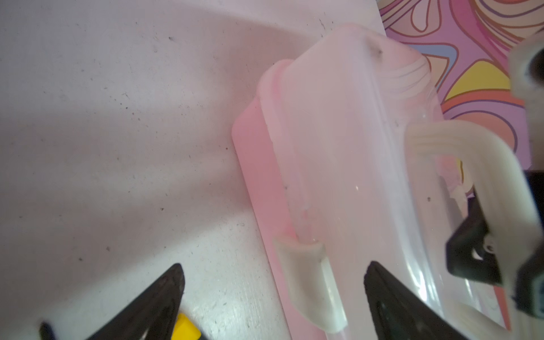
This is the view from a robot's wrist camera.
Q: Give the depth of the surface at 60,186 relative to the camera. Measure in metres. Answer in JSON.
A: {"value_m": 0.113}
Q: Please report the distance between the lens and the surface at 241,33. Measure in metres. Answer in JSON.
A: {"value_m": 0.216}
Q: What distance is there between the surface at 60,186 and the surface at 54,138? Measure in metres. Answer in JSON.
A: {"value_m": 0.028}
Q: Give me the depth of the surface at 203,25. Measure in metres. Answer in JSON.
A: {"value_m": 0.189}
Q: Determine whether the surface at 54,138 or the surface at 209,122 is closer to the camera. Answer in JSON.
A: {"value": "surface at 54,138"}
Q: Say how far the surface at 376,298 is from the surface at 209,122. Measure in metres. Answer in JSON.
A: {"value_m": 0.166}
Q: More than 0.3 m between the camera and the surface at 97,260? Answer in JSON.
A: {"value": false}
